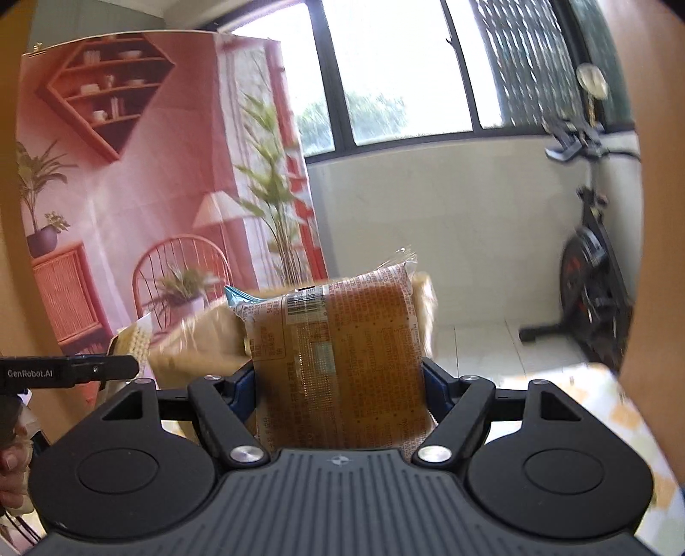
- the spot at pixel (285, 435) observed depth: 11.5 centimetres.
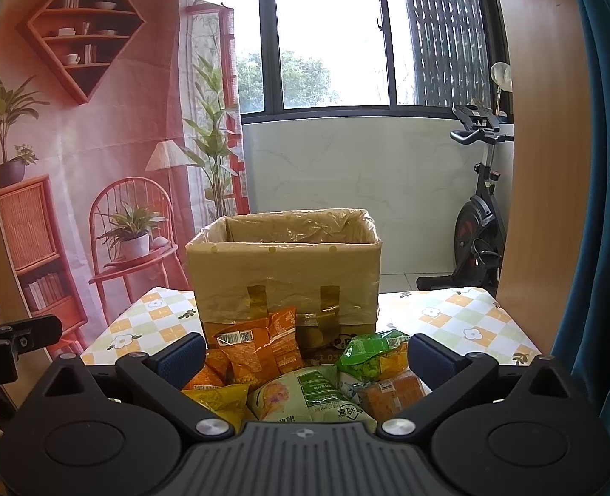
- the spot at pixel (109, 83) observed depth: 94.5 centimetres.
